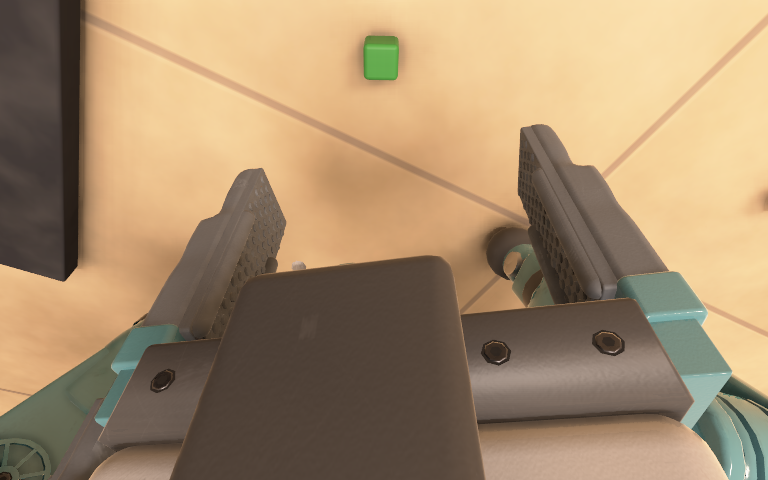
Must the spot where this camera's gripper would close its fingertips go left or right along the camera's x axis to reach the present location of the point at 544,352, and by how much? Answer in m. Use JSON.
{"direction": "right", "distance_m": 0.023}

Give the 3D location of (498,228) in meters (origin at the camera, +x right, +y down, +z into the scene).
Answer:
(0.104, -0.010, 0.368)

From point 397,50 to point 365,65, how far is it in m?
0.022

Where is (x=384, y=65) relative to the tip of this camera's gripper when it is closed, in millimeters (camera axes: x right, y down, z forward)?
(-3, -85, 95)

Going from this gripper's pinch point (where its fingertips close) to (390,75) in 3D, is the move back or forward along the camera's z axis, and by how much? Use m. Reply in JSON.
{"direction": "forward", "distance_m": 0.099}

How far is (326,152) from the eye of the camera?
31.8cm

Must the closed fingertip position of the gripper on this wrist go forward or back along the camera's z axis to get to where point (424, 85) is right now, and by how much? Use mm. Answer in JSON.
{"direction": "forward", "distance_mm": 125}

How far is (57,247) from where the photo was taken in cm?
35.3

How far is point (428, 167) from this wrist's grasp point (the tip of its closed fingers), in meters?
0.176

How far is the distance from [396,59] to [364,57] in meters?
0.020

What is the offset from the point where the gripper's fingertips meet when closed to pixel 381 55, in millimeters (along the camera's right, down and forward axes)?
(-5, -90, 91)

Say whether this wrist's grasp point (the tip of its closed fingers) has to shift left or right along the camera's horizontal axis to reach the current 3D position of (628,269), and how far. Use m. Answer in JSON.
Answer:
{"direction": "right", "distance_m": 0.049}

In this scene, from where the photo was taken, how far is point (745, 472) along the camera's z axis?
14.3 centimetres

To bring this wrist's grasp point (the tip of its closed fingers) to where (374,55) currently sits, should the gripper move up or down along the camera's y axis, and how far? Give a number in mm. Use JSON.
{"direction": "up", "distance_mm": 90}

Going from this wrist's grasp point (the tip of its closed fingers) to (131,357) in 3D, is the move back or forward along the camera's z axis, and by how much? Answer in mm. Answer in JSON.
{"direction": "back", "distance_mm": 65}

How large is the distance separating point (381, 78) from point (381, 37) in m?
0.025

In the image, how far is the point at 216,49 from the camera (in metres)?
0.267

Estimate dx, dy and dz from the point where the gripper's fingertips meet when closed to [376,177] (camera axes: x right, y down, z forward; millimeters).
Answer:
(-9, -28, 176)

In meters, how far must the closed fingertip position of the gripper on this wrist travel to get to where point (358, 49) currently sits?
0.151

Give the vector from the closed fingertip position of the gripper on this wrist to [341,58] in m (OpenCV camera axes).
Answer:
(-0.032, -0.098, 0.114)
